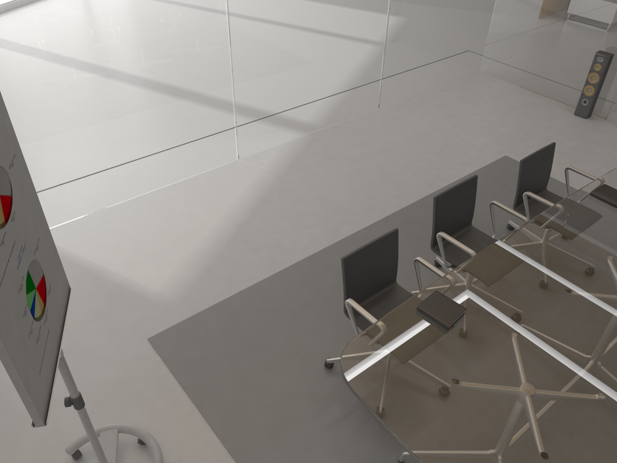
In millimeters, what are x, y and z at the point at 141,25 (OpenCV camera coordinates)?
(-1214, -1504, 3895)

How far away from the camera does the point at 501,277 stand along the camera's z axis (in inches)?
111

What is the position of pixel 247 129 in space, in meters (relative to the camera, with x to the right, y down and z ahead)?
(-0.57, -0.96, 5.00)

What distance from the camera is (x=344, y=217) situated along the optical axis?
4422 mm

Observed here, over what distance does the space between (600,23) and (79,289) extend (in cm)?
566

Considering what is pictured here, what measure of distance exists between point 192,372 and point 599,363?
2.16 meters

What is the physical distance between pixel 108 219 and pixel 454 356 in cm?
308

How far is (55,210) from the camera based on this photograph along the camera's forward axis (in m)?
4.19

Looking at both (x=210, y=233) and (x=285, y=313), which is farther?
(x=210, y=233)

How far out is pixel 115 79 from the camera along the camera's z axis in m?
3.98

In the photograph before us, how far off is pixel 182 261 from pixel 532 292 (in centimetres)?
242

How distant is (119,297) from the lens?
3.66 m

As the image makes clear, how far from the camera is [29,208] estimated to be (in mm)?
1876

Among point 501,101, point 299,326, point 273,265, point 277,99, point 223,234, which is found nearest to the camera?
point 299,326

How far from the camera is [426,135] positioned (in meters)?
5.58

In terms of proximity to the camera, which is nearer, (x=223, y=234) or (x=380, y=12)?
(x=223, y=234)

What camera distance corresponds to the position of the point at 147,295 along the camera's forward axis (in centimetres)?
368

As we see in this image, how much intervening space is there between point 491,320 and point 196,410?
166cm

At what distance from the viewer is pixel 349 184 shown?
15.8 ft

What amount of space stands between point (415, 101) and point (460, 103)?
513 mm

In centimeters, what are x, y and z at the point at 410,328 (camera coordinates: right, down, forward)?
(48, 46, 253)

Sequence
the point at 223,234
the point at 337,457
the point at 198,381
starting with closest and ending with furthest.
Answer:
the point at 337,457, the point at 198,381, the point at 223,234

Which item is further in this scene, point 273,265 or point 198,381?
point 273,265
